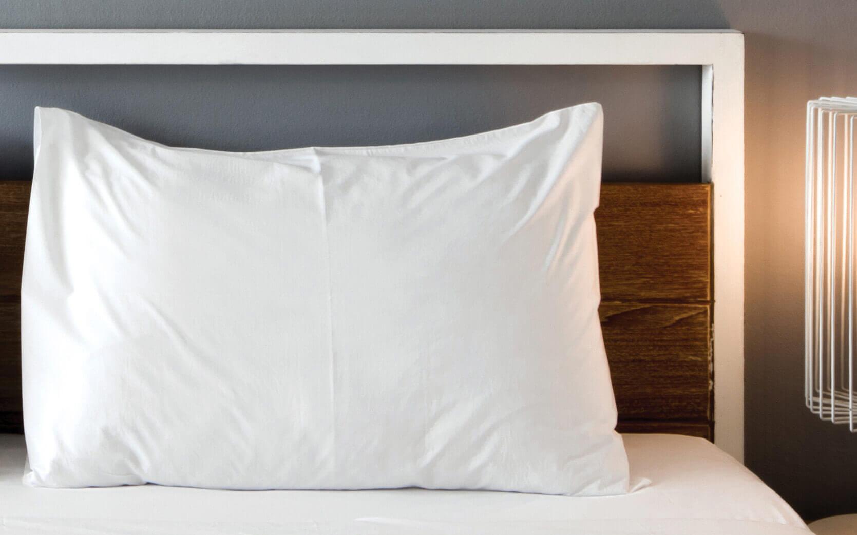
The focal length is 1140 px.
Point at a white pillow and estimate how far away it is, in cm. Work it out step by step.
Position in the image: (317, 314)
Endpoints: (21, 309), (595, 318)
Apparent size = sqrt((595 - 21)**2 + (318 - 309)**2) = 574 px
Actual size ~ 64.0 cm
Depth = focal length * actual size / apparent size = 1140 * 64.0 / 574 = 127.1 cm
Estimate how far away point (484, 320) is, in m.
1.26
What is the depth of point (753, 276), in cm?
159.5
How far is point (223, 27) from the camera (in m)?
1.55
